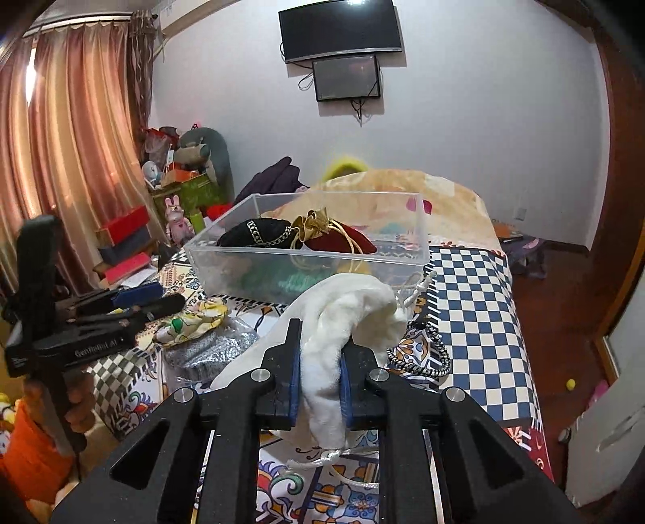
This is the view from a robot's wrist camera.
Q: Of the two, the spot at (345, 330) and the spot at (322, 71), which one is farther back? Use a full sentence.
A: Comparing the spot at (345, 330) with the spot at (322, 71), the object at greater depth is the spot at (322, 71).
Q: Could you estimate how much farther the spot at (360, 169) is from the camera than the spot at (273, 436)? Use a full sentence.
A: The distance from the camera to the spot at (360, 169) minus the distance to the spot at (273, 436) comes out to 54.5 inches.
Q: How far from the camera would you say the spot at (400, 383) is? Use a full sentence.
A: The spot at (400, 383) has a depth from the camera of 2.9 inches.
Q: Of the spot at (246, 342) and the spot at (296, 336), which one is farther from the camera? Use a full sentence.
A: Of the spot at (296, 336) and the spot at (246, 342), the one sitting further away is the spot at (246, 342).
